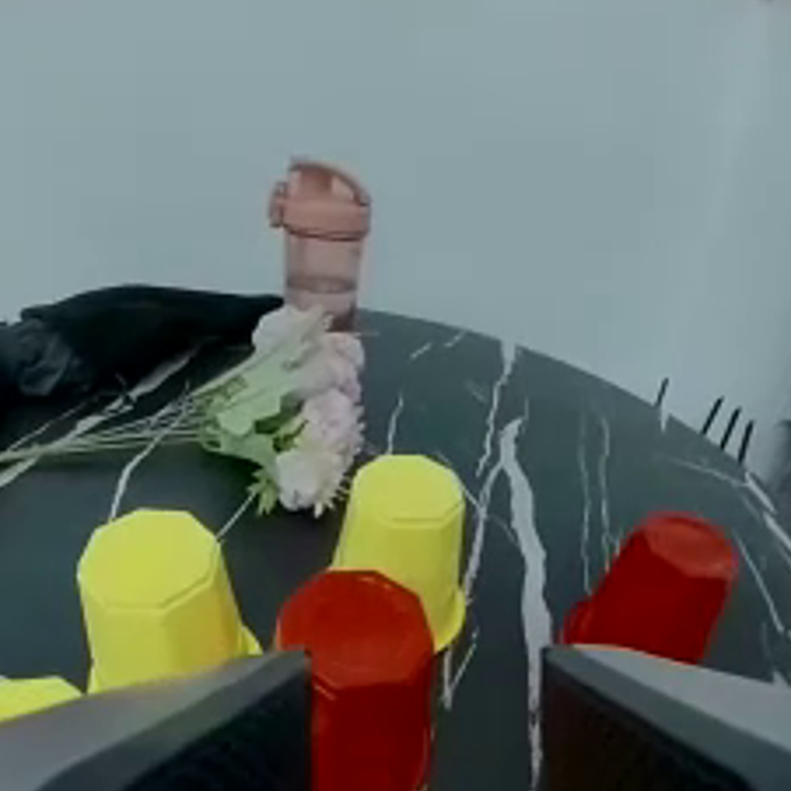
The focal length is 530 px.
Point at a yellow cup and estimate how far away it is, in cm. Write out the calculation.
Location: (404, 509)
Endpoints: (337, 553), (460, 553)
Span in the image = 460 - 337 = 123 px
Physical span: about 5.3 cm
Distance = focal length * physical span / span in the image = 530 * 5.3 / 123 = 22.8 cm
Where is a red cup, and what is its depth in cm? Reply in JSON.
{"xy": [365, 631], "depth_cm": 15.1}
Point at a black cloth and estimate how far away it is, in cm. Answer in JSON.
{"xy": [85, 348], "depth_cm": 37.8}
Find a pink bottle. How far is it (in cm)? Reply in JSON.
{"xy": [320, 204], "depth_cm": 46.1}
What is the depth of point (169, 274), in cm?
58.4
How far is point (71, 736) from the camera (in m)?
0.062
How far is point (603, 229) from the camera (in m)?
0.805
